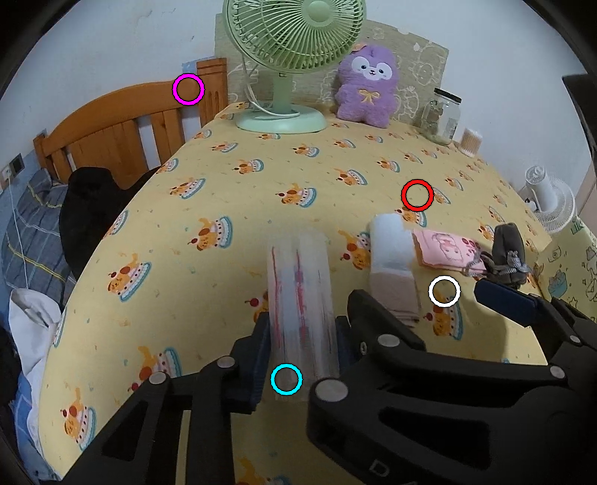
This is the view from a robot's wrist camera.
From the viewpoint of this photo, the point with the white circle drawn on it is 5.9 inches away.
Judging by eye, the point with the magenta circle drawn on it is 15.9 inches from the camera.
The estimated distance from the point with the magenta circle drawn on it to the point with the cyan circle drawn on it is 25.1 inches.
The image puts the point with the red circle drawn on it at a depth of 9.4 inches.
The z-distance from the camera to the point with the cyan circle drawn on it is 3.6 inches.
